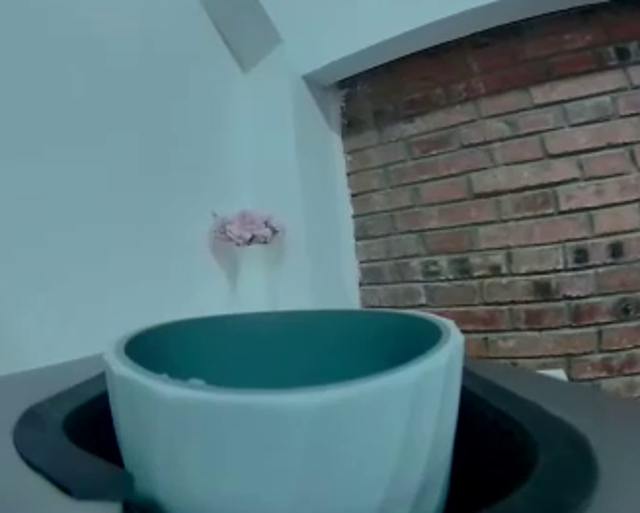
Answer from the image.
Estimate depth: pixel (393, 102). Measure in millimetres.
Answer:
about 647 mm
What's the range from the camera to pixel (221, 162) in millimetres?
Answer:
about 600 mm
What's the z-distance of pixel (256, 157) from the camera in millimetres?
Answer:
about 620 mm
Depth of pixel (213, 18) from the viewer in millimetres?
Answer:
about 538 mm
